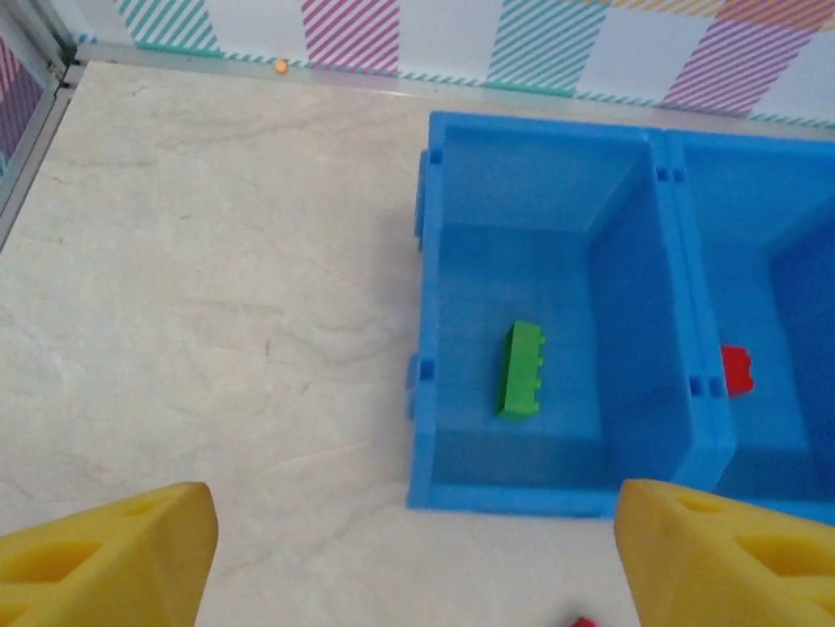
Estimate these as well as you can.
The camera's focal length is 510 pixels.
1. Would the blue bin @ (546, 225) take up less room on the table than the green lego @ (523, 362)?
no
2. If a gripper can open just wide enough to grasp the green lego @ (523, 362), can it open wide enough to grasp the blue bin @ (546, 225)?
no
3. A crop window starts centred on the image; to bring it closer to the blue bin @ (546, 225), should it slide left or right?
right
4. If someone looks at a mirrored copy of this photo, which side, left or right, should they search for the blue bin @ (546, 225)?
left
